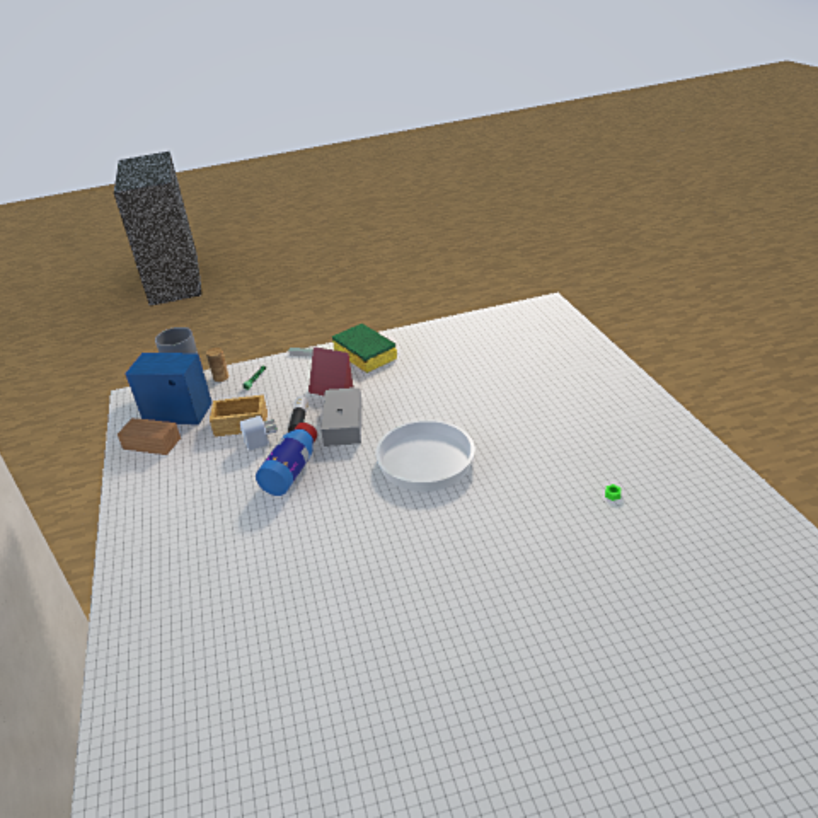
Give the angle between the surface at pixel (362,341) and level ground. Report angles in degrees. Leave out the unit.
0
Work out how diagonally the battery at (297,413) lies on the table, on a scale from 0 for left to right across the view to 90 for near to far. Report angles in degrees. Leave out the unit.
89
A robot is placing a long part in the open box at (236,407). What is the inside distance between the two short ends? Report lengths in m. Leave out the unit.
0.060
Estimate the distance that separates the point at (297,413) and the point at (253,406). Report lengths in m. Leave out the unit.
0.072
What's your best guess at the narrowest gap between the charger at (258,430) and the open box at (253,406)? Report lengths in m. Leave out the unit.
0.010
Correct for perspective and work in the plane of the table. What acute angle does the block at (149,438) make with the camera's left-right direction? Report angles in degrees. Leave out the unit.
15
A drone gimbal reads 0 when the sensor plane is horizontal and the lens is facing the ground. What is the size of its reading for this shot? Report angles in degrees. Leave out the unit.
54
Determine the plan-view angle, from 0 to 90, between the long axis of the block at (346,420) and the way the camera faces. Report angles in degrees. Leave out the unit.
1
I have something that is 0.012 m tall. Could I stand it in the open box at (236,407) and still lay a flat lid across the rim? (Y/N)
Y
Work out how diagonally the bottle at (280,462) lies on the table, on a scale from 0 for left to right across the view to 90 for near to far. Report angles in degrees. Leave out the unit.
71
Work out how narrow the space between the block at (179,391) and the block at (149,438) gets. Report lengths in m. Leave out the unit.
0.022
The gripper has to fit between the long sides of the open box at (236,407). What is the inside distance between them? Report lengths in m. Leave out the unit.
0.035
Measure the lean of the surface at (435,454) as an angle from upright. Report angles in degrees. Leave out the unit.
90
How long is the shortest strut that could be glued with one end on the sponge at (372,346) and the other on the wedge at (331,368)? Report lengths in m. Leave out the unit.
0.037
